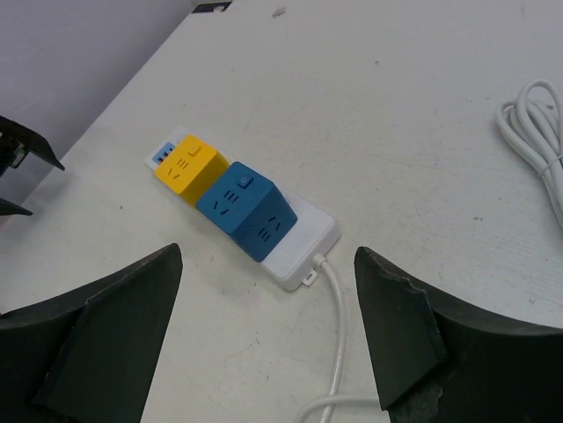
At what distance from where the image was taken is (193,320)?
0.36 m

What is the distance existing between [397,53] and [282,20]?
0.25 meters

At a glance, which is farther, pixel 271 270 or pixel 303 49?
pixel 303 49

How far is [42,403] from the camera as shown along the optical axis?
6.8cm

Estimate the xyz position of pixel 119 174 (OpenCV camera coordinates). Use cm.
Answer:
(-26.0, -6.8, 54.8)

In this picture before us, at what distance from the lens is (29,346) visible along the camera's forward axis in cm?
6.0

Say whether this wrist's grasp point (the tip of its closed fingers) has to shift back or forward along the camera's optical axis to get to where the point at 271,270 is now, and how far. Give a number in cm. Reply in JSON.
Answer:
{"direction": "forward", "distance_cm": 16.9}

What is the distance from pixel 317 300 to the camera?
31.9 cm

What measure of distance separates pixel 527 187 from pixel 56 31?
30.46 inches

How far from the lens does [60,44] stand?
2.079 feet

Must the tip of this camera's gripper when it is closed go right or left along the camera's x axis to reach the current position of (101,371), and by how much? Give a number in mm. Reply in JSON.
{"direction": "left", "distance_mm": 38}

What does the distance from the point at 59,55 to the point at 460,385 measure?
0.80 metres

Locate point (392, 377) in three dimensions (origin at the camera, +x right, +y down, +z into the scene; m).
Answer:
(0.033, 0.047, 0.101)

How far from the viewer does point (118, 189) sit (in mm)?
526

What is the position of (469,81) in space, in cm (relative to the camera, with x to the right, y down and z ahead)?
(21.0, -15.1, 38.2)

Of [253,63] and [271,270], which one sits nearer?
[271,270]

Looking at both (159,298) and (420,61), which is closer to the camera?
(159,298)

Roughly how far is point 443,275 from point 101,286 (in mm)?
270

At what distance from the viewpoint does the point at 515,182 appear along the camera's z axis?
0.30m

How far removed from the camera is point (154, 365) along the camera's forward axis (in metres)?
0.12

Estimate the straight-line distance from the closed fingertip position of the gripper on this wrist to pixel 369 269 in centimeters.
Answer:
4.4

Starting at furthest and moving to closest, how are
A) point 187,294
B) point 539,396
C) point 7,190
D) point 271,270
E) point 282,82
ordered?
point 7,190, point 282,82, point 187,294, point 271,270, point 539,396

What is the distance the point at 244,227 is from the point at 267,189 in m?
0.04

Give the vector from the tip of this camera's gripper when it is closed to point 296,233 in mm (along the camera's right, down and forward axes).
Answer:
(20, 0, 179)

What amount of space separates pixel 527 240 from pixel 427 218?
79 mm

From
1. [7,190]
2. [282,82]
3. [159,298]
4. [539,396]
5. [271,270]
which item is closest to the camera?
[539,396]

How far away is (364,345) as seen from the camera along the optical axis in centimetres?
28.4
